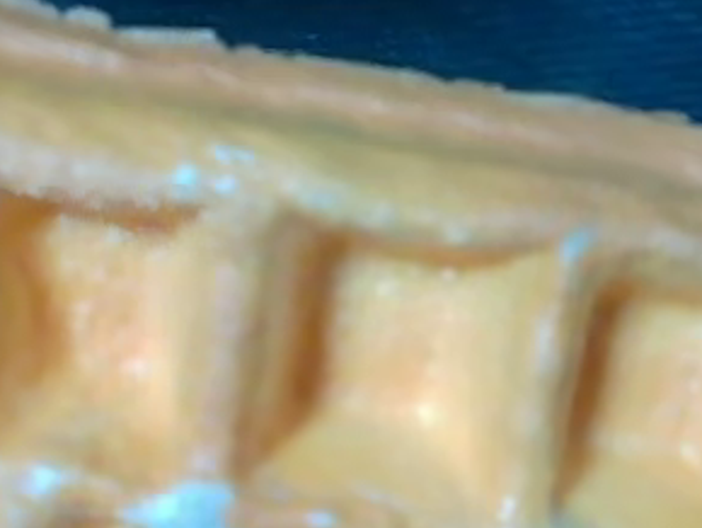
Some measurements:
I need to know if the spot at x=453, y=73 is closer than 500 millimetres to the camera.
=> Yes.
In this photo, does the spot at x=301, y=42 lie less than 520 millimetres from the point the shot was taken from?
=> Yes.
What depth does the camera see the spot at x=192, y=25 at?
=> 211 millimetres, roughly.
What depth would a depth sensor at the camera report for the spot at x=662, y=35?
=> 207 millimetres from the camera.
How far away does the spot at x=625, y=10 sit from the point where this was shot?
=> 206 millimetres, roughly.
